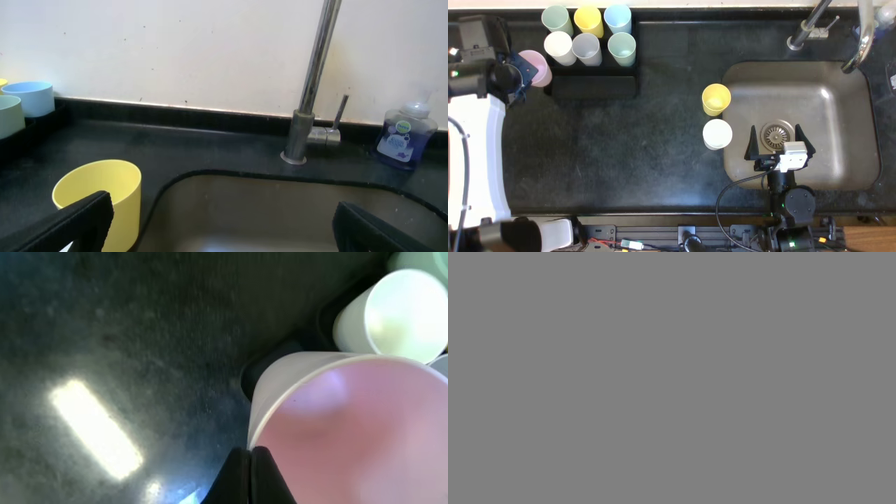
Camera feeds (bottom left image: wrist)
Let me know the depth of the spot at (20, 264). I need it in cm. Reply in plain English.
The distance from the camera to the spot at (20, 264) is 28.3 centimetres.

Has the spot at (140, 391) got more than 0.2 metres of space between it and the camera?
Yes.

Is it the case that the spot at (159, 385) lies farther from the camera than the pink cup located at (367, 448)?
Yes.

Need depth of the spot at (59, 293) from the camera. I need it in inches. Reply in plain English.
The depth of the spot at (59, 293) is 11.3 inches.

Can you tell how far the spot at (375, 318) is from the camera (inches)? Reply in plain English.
Relative to the camera, the spot at (375, 318) sits at a depth of 9.7 inches.

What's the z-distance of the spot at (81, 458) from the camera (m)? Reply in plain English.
The depth of the spot at (81, 458) is 0.286 metres.

